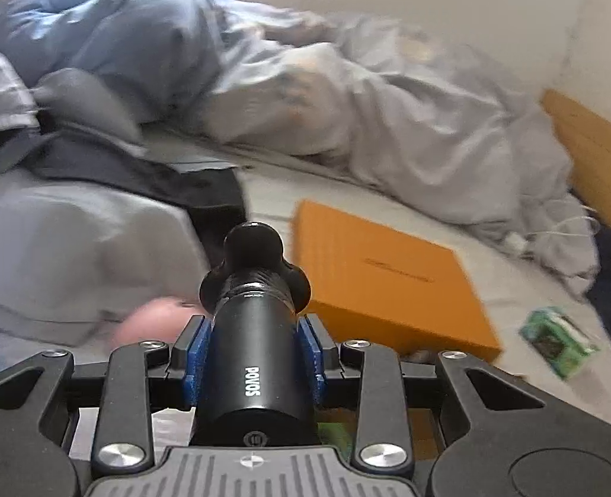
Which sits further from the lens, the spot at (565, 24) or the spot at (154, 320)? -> spot at (565, 24)
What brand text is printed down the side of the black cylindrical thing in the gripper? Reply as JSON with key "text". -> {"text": "POVOS"}
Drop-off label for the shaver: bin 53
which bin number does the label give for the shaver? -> Bin 53
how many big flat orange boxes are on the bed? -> There is one big flat orange box.
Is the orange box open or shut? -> The orange box is shut.
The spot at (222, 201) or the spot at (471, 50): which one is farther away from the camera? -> spot at (471, 50)
